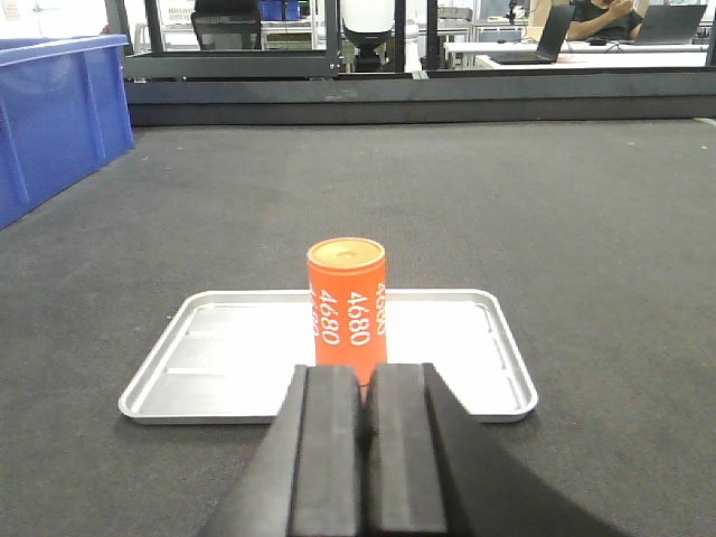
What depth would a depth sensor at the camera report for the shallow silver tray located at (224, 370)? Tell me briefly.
Close to 35.5 cm.

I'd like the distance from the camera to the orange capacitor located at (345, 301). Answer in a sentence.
The depth is 30.5 cm.

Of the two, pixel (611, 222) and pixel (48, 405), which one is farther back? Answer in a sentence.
Pixel (611, 222) is further.

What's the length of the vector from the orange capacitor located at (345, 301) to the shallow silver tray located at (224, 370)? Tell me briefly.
Close to 10.5 cm.

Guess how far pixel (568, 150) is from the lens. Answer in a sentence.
It's roughly 82.2 cm from the lens.

